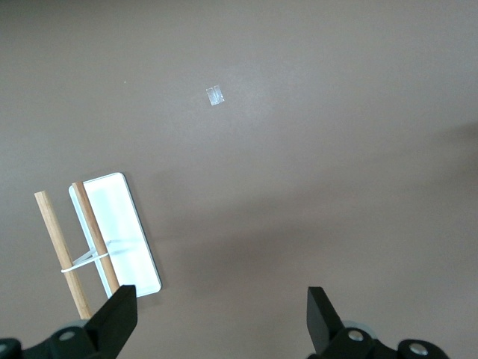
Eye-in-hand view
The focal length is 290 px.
1. In gripper-forward terms, how far away is the white tray located at x=119, y=232 from the tips in mm?
It's 377 mm.
2. How far must the arm move sideways so the gripper is aligned with the white tray located at x=119, y=232 in mm?
It comes to 220 mm left.
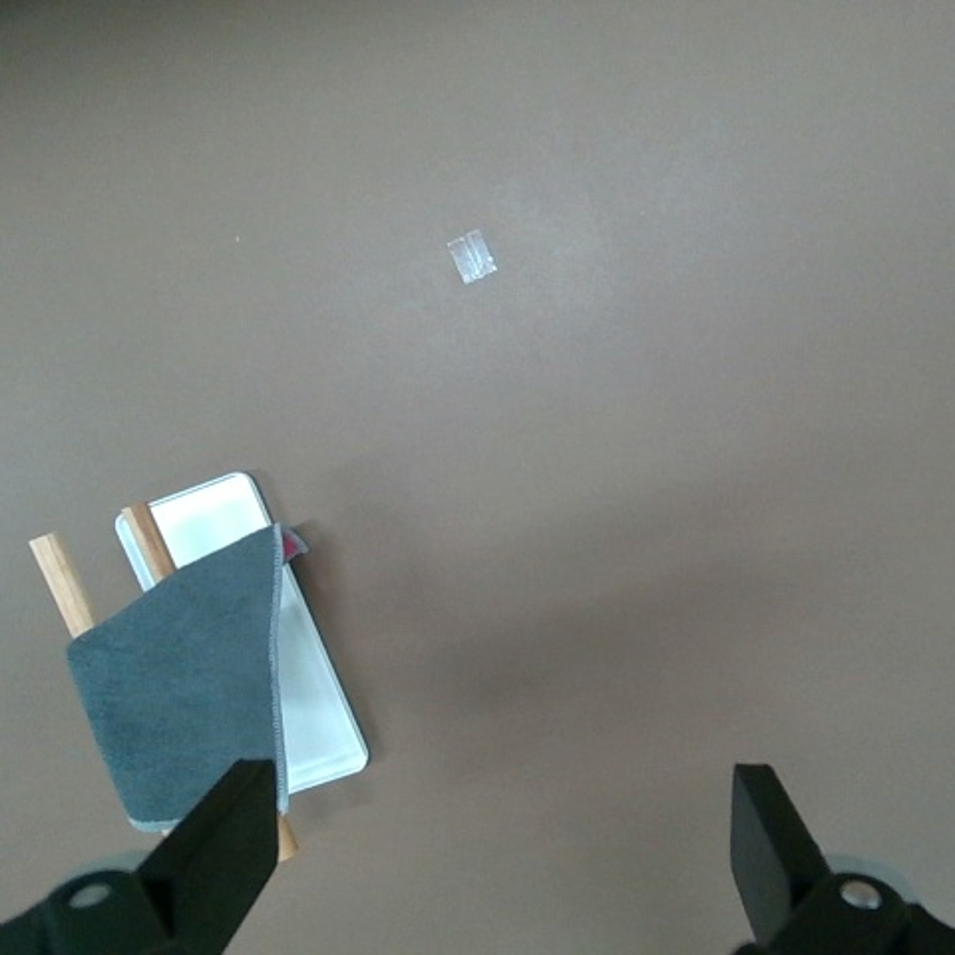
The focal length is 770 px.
3. In gripper-forward terms, how far away is the cloth located at x=186, y=687 from the tips in mm?
It's 281 mm.
4. How far must the arm move sideways so the gripper is aligned with the cloth located at x=186, y=687 in mm?
It comes to 209 mm left.
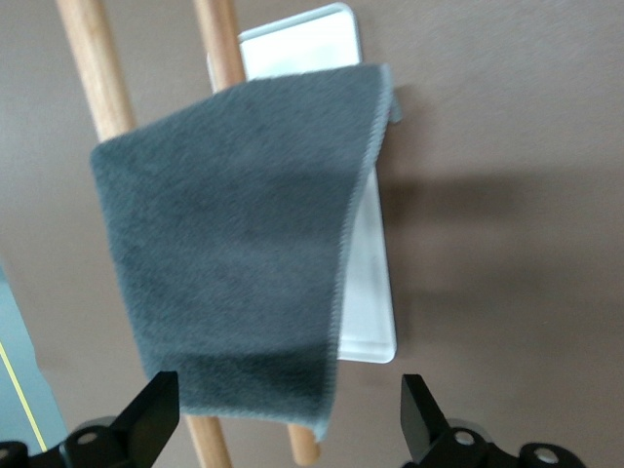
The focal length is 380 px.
5. In gripper-forward terms, how far away is the white tray located at x=370, y=293 from the tips in mm?
It's 109 mm.
6. How far must the arm move sideways so the gripper is aligned with the white tray located at x=370, y=293 in mm?
It comes to 50 mm right.
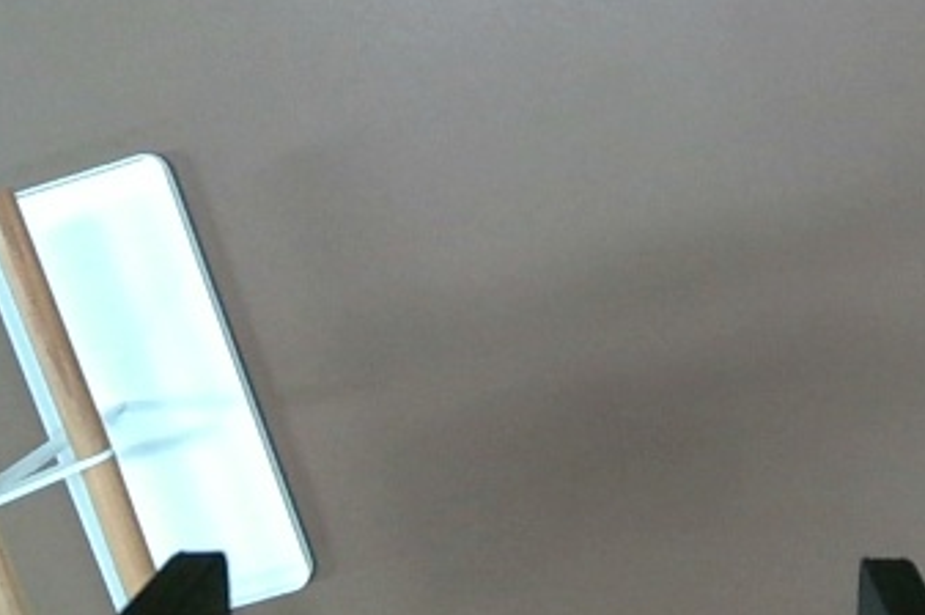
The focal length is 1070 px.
7. In gripper-forward terms, how far away is the white tray located at x=157, y=355 from the tips in mm?
It's 377 mm.
8. How far must the arm move sideways so the gripper is aligned with the white tray located at x=157, y=355 in mm?
It comes to 226 mm left.
